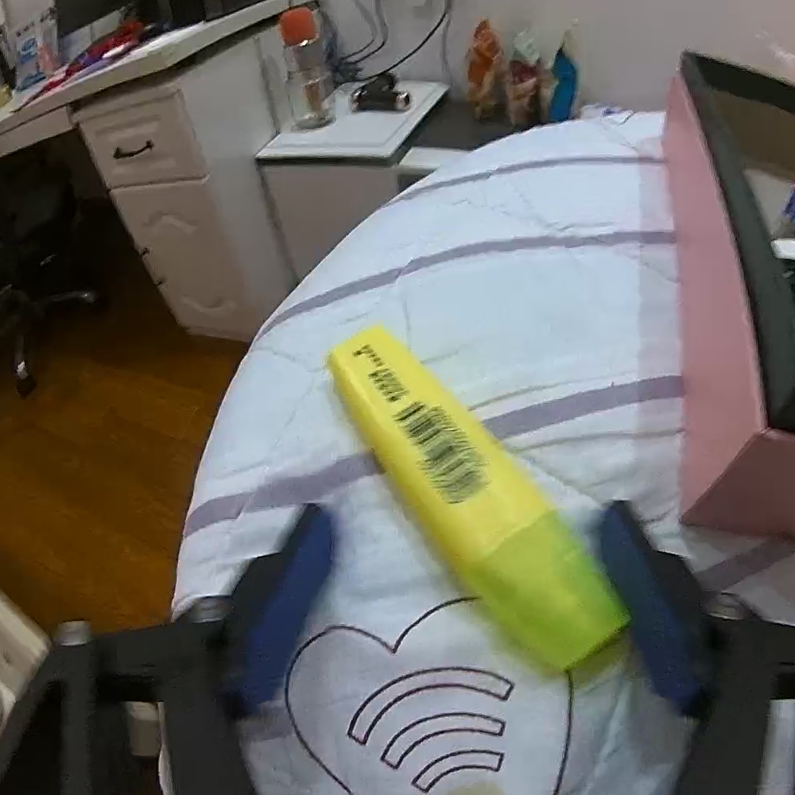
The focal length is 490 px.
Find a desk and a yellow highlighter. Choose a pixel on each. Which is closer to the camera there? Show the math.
Desk: pixel (155, 99), depth ≈ 59.7 cm
Yellow highlighter: pixel (465, 489), depth ≈ 10.7 cm
Comparison: 10.7 < 59.7
Answer: yellow highlighter
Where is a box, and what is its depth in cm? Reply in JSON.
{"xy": [719, 306], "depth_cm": 11.7}
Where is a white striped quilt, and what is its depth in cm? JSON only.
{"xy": [537, 274], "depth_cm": 16.7}
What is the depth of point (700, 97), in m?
0.161
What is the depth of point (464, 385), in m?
0.138
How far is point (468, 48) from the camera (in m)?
0.855
